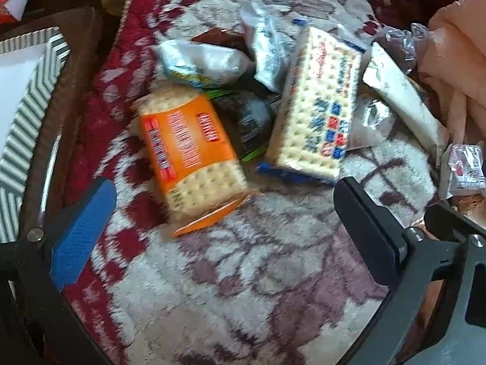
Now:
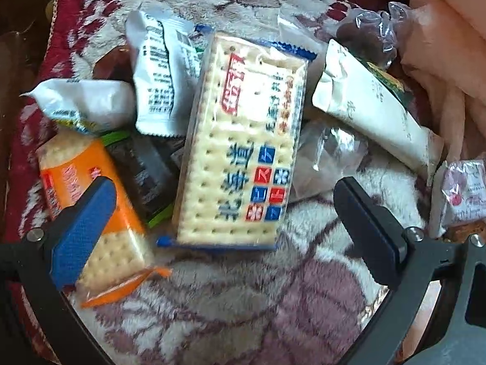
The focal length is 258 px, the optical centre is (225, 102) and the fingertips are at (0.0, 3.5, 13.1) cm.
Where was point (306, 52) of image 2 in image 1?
[359, 48]
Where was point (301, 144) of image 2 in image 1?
[355, 108]
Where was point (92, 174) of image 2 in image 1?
[200, 118]
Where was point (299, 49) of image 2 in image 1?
[354, 45]
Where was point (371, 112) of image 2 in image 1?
[399, 95]
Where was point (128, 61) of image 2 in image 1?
[239, 37]
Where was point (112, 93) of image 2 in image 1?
[228, 56]
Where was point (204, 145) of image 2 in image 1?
[300, 95]
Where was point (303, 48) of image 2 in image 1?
[356, 45]
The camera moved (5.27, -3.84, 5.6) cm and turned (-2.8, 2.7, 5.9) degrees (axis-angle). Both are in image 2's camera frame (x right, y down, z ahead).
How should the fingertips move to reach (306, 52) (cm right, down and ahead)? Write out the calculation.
Same point in image 1: (359, 48)
Lens distortion: too large to triangulate
Depth by eye ≈ 14.4 cm
Right of the camera ≈ 4.8 cm
Down from the camera ≈ -2.9 cm
Offset = (right, down, depth) - fingertips = (4.8, -2.9, 14.4) - (0.0, 3.5, 13.1) = (4.8, -6.4, 1.3) cm
Would the fingertips close on that exact spot? no
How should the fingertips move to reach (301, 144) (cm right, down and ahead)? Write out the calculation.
Same point in image 1: (355, 108)
Lens distortion: large, but it has little effect on this depth
Corrected for the turn = (355, 108) rotated by (2.8, -2.7, -5.9) degrees = (340, 83)
Shift in y = 83 - 144 = -61 px
Pixels from centre = 83 - 102 = -19 px
Depth = (focal length × move down - pixels from centre × move ahead) / shift = (258 × (-3.84) - (-19) × 5.6) / (-61) = (-990.72 - (-106.4)) / (-61) = -884.32 / (-61) = 14.5 cm
Right of the camera = (x - centre x) × depth / focal length = (301 - 225) × 14.5 / 258 = 4.3 cm
Down from the camera = (y - centre y) × depth / focal length = (144 - 102) × 14.5 / 258 = 2.4 cm
Offset = (right, down, depth) - fingertips = (4.3, 2.4, 14.5) - (0.0, 3.5, 13.1) = (4.3, -1.1, 1.4) cm
Would the fingertips close on that exact spot? no
